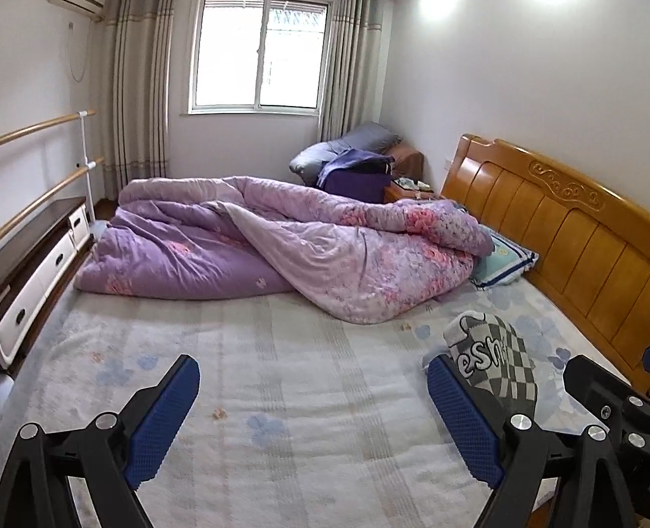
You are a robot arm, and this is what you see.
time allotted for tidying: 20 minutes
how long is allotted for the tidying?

20 minutes are allotted for the tidying.

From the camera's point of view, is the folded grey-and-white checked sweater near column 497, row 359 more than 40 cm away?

yes

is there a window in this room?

yes, there's a window on the far wall.

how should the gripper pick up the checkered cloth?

pinch a fold and lift gently

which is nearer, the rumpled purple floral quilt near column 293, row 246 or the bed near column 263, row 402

the bed

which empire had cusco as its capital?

the inca empire

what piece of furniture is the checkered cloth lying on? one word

bed

